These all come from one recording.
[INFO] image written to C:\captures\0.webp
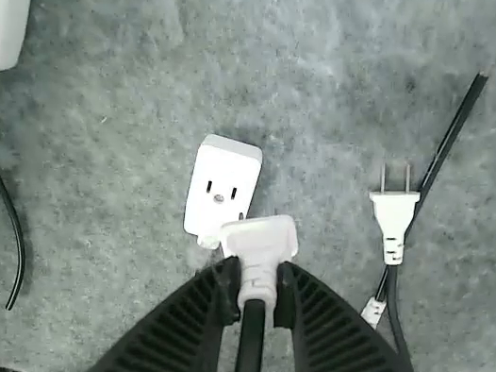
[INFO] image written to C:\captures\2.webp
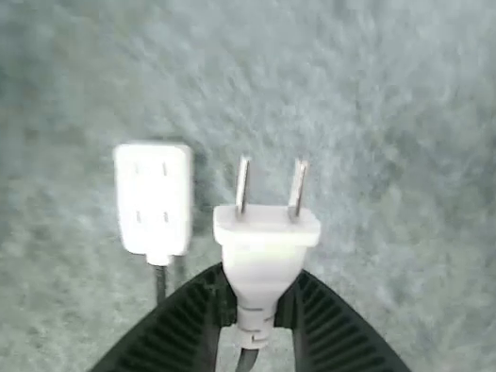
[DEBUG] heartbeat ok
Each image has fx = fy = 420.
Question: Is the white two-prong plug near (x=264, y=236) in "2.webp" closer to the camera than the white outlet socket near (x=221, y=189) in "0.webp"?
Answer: Yes.

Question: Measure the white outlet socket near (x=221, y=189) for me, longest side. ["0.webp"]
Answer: 2.3 inches.

